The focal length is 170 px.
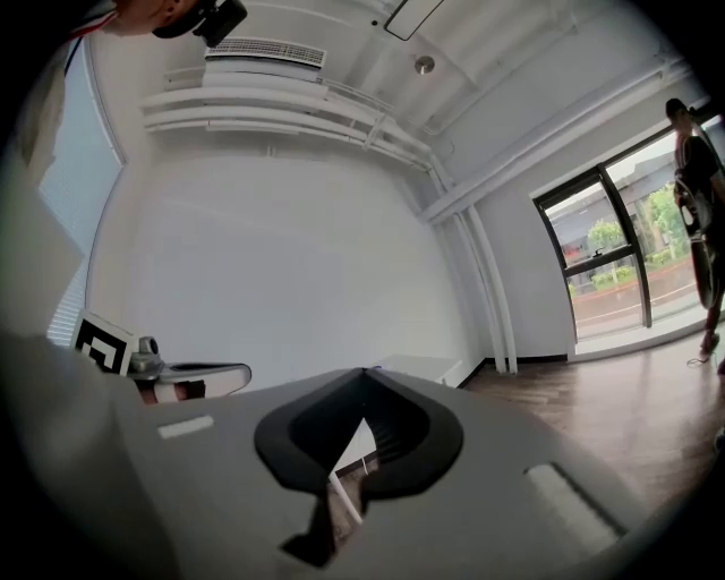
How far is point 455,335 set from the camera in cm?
167.9

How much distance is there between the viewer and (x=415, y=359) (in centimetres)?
99.5

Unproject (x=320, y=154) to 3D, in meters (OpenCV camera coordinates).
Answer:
(-0.466, -1.350, 1.452)

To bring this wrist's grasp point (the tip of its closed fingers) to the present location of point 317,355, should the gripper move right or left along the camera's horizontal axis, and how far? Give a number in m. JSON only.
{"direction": "left", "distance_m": 0.291}

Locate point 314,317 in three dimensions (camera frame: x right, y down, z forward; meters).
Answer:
(-0.327, 0.195, 1.051)

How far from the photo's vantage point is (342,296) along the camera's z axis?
1.184m

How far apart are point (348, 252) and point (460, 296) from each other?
4.785 feet

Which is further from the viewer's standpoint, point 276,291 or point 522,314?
point 522,314

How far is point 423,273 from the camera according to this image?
1664mm

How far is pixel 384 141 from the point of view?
4.620 ft

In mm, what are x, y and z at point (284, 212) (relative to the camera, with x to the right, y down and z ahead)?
(-596, -552, 1132)

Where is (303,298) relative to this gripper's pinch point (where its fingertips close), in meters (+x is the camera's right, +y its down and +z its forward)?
(-0.393, 0.019, 0.942)

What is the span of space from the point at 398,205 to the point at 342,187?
66.0cm

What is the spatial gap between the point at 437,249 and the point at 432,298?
0.653 metres

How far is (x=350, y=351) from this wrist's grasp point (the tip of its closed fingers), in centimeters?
107.4

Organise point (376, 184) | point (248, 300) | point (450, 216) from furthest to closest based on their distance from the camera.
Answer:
1. point (450, 216)
2. point (376, 184)
3. point (248, 300)

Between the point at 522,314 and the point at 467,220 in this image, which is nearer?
the point at 522,314

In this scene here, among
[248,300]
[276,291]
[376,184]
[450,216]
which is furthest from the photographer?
[450,216]

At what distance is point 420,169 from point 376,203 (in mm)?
897

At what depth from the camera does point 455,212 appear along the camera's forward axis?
172.5 centimetres

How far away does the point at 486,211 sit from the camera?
61.39 inches

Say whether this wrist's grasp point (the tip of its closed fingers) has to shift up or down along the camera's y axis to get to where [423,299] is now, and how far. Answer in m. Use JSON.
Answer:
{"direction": "down", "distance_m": 0.065}

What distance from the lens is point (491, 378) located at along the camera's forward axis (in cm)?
146.5

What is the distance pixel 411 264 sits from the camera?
1.615 metres

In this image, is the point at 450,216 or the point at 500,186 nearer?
the point at 500,186

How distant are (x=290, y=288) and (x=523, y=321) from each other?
2.172m

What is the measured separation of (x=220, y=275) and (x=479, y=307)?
2.466m
